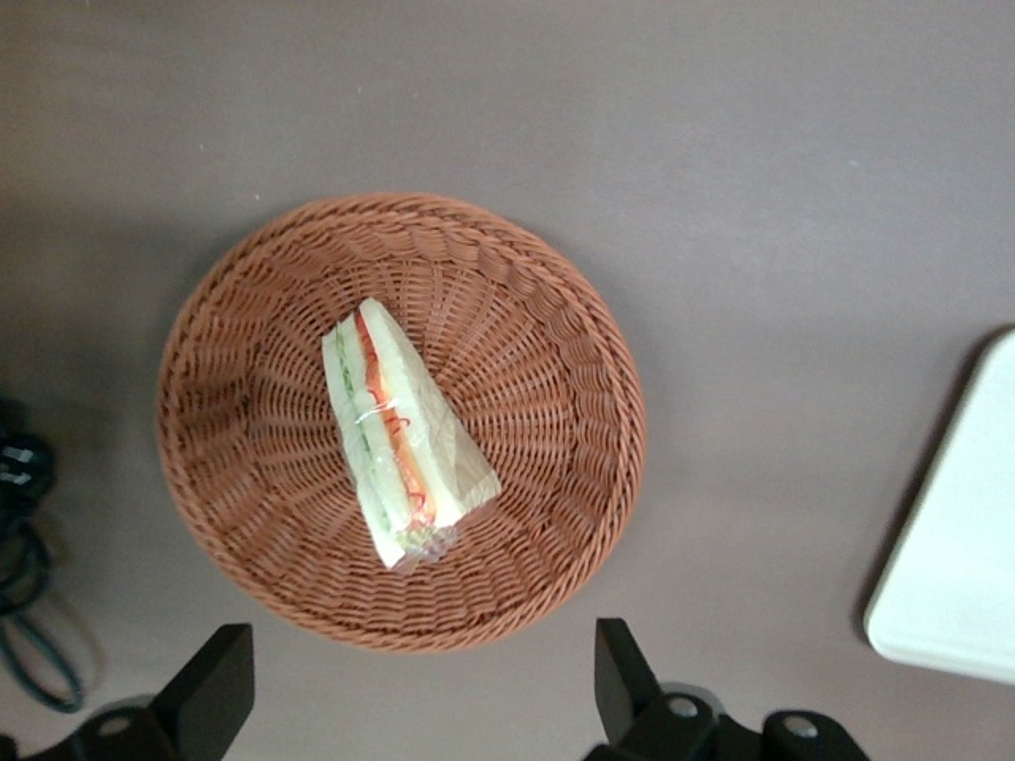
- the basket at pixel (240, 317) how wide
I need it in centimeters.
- 28.7cm
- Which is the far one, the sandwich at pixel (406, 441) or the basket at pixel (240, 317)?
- the basket
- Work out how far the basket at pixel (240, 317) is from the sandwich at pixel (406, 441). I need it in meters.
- 0.138m
